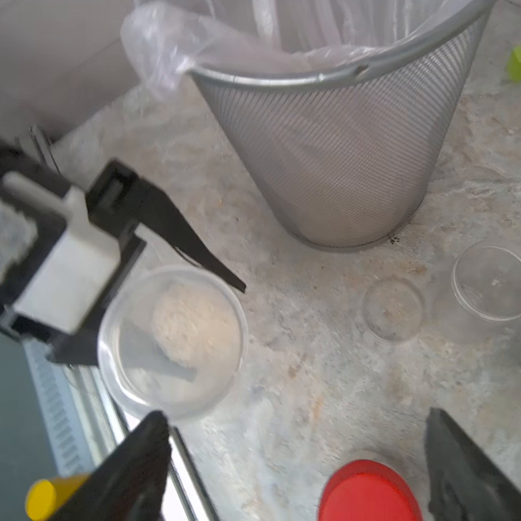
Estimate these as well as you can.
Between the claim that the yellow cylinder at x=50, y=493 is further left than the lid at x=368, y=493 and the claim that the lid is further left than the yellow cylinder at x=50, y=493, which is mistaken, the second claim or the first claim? the second claim
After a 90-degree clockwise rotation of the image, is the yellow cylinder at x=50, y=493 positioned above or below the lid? above
